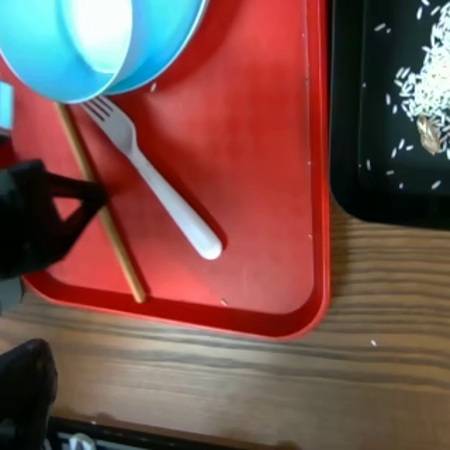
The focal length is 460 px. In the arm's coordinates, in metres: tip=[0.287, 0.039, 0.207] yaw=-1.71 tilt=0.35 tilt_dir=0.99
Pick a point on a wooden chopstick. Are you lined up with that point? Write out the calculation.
Wooden chopstick: pixel (66, 118)
Where the gripper would land: (380, 161)
Gap right in the picture ≈ -0.248 m
Gap up in the picture ≈ 0.018 m
Picture right, in the arm's axes = (cos(yaw), sin(yaw)) = (cos(-1.71), sin(-1.71)) = (-0.139, -0.990)
Picture up, in the arm's axes = (-sin(yaw), cos(yaw)) = (0.990, -0.139)
Move = gap right × picture right + gap up × picture up = -0.248 × (-0.139, -0.990) + 0.018 × (0.990, -0.139) = (0.052, 0.243) m
Goal = tip + move = (0.287, 0.039) + (0.052, 0.243) = (0.339, 0.282) m
Length of the move = √(0.052² + 0.243²) = 0.249 m
Lined up (within 0.02 m)? 0.249 ≥ 0.02, so no
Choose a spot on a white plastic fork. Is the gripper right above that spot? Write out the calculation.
White plastic fork: pixel (166, 191)
Where the gripper would land: (380, 161)
Gap right in the picture ≈ -0.158 m
Gap up in the picture ≈ -0.034 m
Picture right, in the arm's axes = (cos(yaw), sin(yaw)) = (cos(-1.71), sin(-1.71)) = (-0.139, -0.990)
Picture up, in the arm's axes = (-sin(yaw), cos(yaw)) = (0.990, -0.139)
Move = gap right × picture right + gap up × picture up = -0.158 × (-0.139, -0.990) + (-0.034) × (0.990, -0.139) = (-0.012, 0.161) m
Goal = tip + move = (0.287, 0.039) + (-0.012, 0.161) = (0.275, 0.200) m
Length of the move = √((-0.012)² + 0.161²) = 0.161 m
Lined up (within 0.02 m)? 0.161 ≥ 0.02, so no
